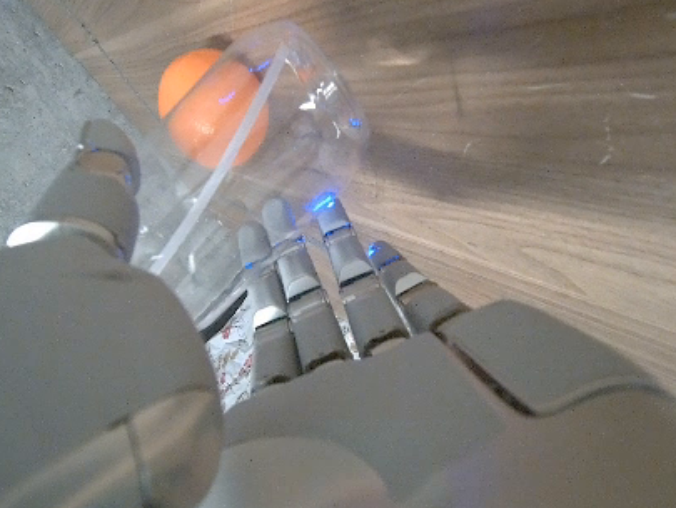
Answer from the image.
- Estimate the real-world distance between the spot at pixel 548,304 and the spot at pixel 650,204. No need to be exact. Tell me briefly.
- That's roughly 4 inches.
- The spot at pixel 304,22 nearer to the lens than the spot at pixel 548,304?
- Yes.
- which one is more distant the spot at pixel 660,71 or the spot at pixel 626,141
Tell me briefly.
- It's the spot at pixel 626,141.
- Where along the depth axis is the spot at pixel 27,20, counting from the camera? No need to be exact. Tell me briefly.
- It's 24 inches away.
- Distance of the spot at pixel 438,142 from the lens? No need to be exact. Tell me briefly.
- About 8 inches.
- In this photo, does the spot at pixel 650,204 lie less than 4.3 inches from the point the shot was taken from?
- No.
- What is the distance between the spot at pixel 304,22 and the spot at pixel 660,71, measured point to point? No need to be exact. Tell me briefly.
- About 6 inches.
